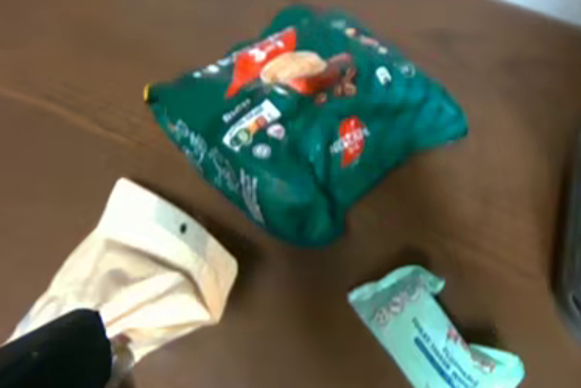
- Swinging the camera left or right: which one points it more away from the light blue wipes packet at (464, 376)?
= left
- Is the light blue wipes packet at (464, 376) closest to the left or right edge of the photo?
= right
